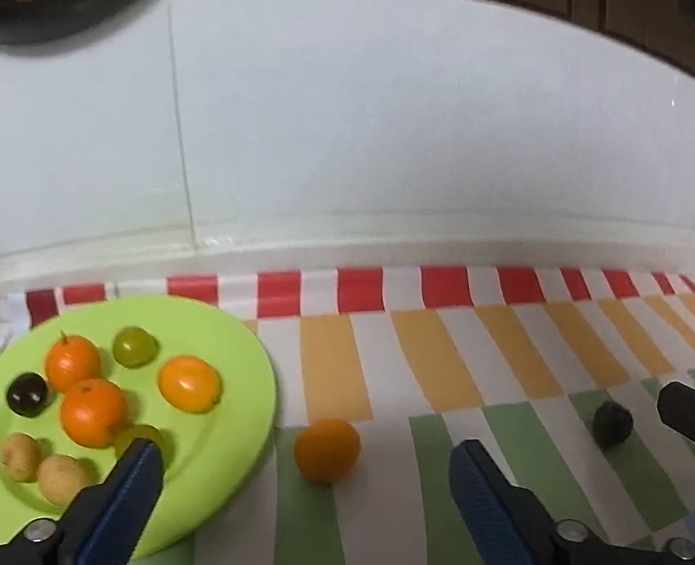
Query: Determine whether the surface at (505, 159) is positioned farther from the camera than the orange at pixel (326, 449). Return a boolean.
Result: True
Query: which of the surface at (620, 464) and the surface at (283, 545) does the camera see from farther away
Result: The surface at (620, 464)
Query: How far from the camera would you say the green plate at pixel (234, 463) is?
Result: 18.6 centimetres
